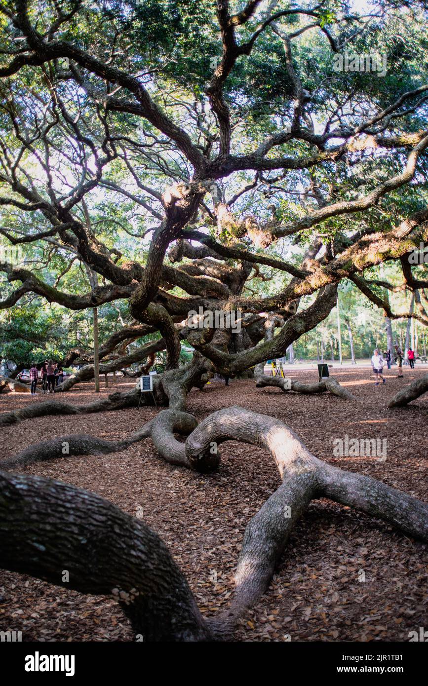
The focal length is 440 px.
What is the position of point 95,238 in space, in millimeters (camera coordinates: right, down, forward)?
(-3314, -2909, 12250)

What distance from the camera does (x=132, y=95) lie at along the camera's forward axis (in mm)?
10172

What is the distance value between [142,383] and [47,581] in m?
9.26

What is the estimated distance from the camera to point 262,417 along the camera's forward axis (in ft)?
18.4

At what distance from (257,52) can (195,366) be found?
8093mm

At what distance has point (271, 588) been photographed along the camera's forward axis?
348cm

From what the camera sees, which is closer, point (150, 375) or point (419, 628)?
point (419, 628)

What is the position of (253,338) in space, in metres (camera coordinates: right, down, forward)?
(1.51, -0.18, 16.58)

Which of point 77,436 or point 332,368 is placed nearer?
point 77,436

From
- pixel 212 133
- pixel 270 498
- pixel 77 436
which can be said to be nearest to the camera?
pixel 270 498

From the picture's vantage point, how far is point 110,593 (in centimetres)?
225

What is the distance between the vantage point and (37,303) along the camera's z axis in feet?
83.0

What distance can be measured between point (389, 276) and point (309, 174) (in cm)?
2105

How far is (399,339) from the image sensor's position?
177 feet

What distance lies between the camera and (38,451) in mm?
6645

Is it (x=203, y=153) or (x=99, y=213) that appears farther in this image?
(x=99, y=213)

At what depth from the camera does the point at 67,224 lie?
9.95 metres

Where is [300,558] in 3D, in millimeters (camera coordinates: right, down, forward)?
(757, 1888, 3854)

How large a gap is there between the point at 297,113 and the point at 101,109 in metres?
4.22

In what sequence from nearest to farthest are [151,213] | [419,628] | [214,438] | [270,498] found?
[419,628] < [270,498] < [214,438] < [151,213]

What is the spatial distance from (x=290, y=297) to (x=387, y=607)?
643cm

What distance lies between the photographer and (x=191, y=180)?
8352 mm
